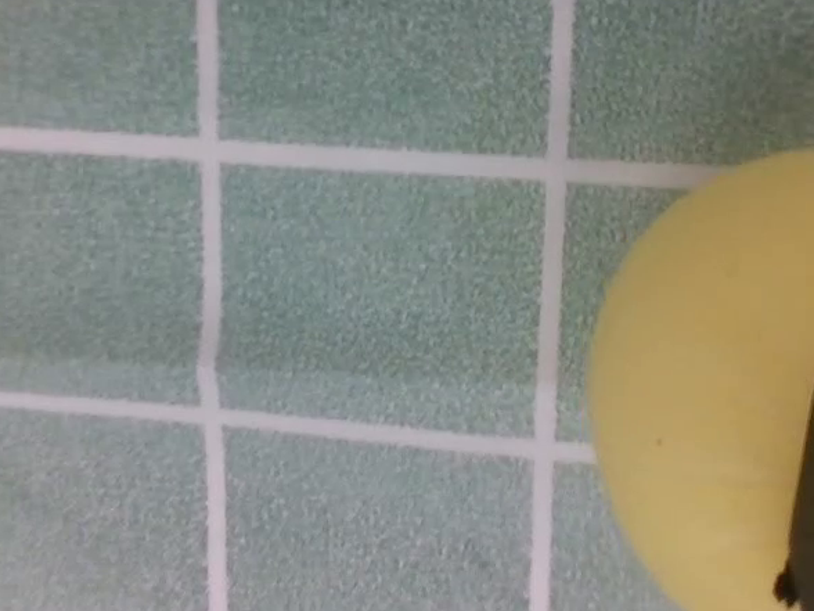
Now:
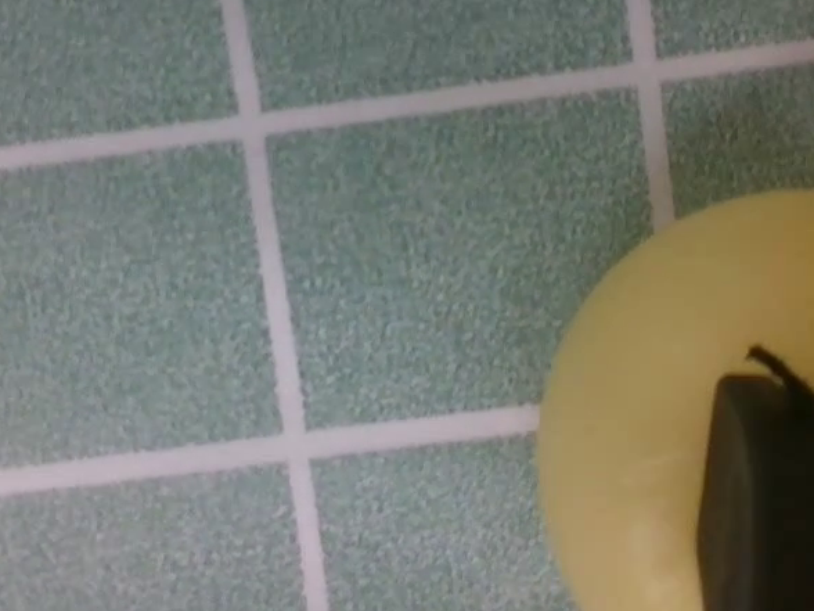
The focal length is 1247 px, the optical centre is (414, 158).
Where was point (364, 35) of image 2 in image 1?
out of view
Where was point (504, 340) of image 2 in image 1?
out of view
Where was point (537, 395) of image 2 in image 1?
out of view
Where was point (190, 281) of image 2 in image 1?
out of view
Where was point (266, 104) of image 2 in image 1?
out of view
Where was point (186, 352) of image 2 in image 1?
out of view
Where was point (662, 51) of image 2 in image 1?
out of view
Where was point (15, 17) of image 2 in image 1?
out of view
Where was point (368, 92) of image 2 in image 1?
out of view
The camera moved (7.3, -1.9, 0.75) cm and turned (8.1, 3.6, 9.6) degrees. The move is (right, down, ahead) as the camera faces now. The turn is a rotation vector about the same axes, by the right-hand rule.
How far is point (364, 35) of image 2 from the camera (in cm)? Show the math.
In image 1: out of view, so can't triangulate
Depth by eye ≈ 15.1 cm
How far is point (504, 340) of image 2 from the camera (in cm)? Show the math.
In image 1: out of view, so can't triangulate
Depth by eye ≈ 15.3 cm
